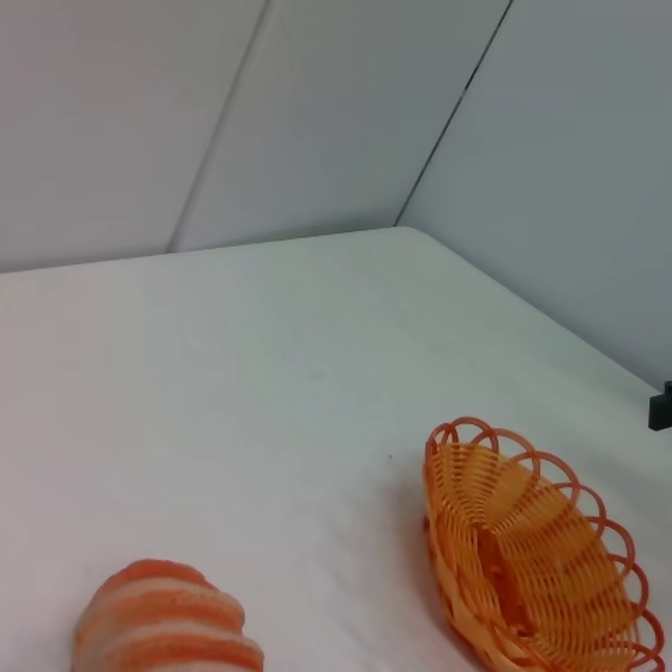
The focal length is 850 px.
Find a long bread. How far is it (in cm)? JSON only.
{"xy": [164, 622], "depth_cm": 27.9}
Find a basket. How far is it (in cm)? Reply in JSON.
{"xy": [535, 562], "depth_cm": 46.1}
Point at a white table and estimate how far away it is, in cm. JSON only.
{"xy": [228, 380], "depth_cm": 50.6}
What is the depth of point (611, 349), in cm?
87.4
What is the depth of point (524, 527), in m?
0.48
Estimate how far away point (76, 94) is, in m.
0.46
